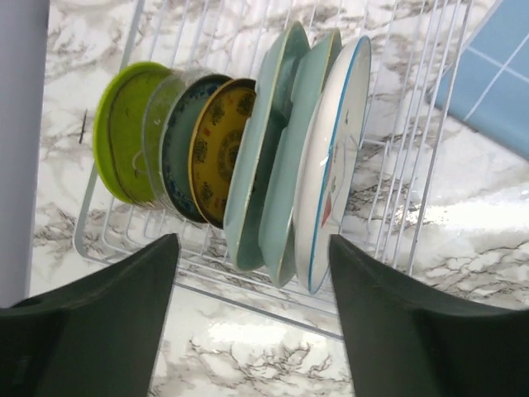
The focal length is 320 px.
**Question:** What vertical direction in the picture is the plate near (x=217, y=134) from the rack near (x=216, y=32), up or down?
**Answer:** down

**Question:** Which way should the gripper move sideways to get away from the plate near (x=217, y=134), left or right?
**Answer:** right

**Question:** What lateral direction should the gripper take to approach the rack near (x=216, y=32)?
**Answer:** left

